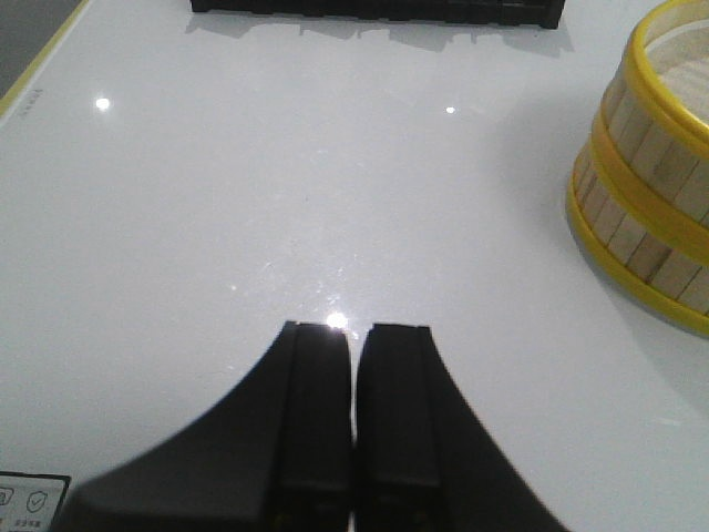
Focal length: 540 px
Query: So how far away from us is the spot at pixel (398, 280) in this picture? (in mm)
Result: Approximately 375 mm.
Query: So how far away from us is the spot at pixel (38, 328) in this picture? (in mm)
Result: Approximately 347 mm.
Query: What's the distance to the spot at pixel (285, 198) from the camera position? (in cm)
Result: Approximately 42.3 cm.
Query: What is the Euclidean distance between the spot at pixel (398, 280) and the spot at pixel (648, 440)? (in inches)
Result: Approximately 6.8 in.
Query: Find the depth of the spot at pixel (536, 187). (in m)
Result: Approximately 0.436 m.
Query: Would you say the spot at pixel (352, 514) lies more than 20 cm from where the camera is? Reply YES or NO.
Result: NO.
